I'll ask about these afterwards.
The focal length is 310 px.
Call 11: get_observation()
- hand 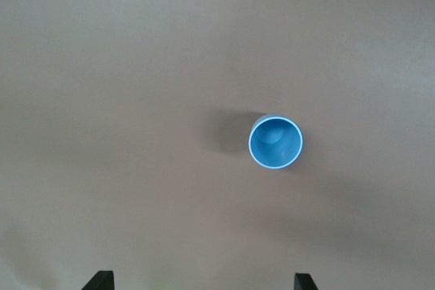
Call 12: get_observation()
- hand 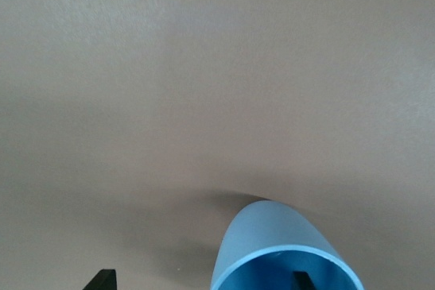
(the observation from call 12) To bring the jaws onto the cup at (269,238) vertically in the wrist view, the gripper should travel 1.0 inches up.
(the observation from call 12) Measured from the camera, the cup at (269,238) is 6.1 inches away.
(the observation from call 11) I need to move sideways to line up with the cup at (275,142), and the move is 4.0 inches right.
